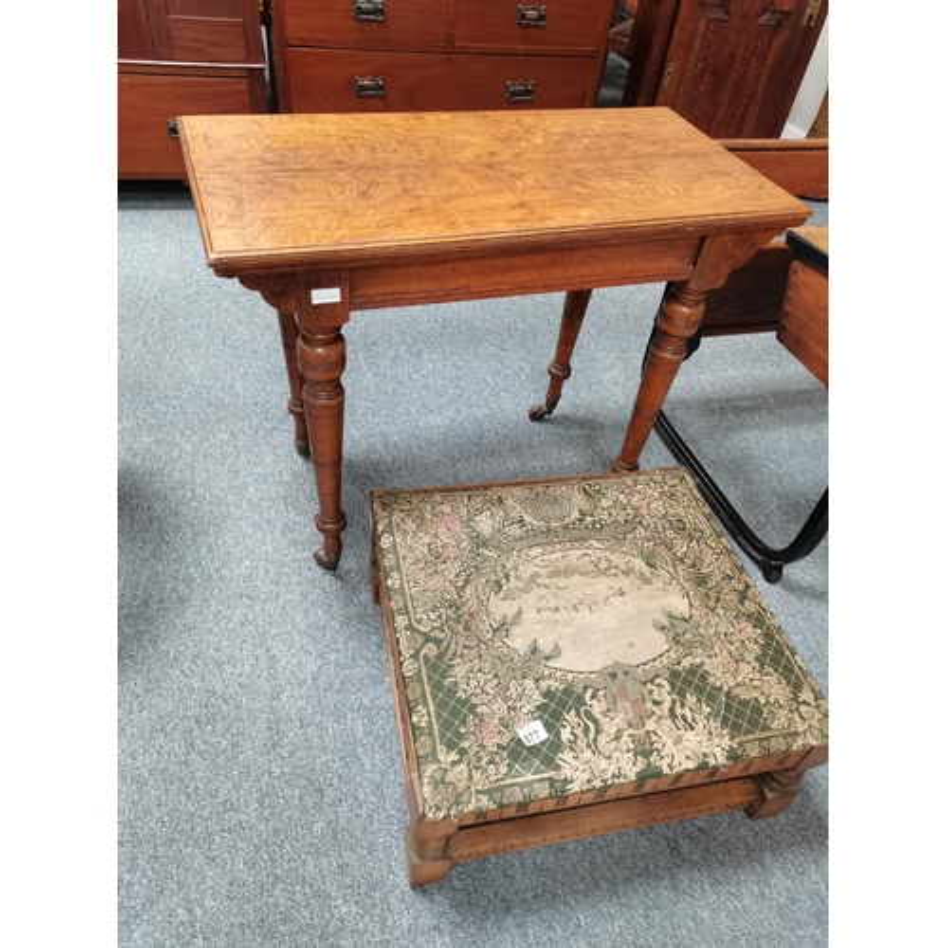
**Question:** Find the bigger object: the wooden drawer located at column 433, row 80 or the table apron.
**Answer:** The wooden drawer.

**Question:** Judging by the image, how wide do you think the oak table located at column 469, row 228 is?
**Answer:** 0.89 m.

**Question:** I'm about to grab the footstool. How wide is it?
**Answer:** 0.53 m.

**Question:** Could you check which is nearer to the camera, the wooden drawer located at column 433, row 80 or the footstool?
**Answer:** The footstool.

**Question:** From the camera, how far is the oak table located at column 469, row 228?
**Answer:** 1.28 m.

